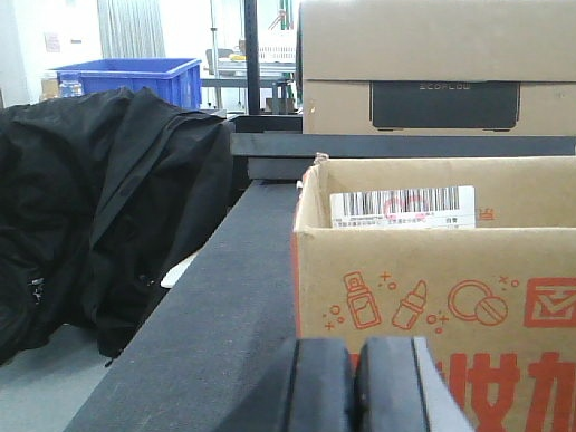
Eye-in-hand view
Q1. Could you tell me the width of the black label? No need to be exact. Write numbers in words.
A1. seven centimetres

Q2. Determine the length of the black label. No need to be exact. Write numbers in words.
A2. twenty-five centimetres

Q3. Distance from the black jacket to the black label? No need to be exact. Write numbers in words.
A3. sixty-five centimetres

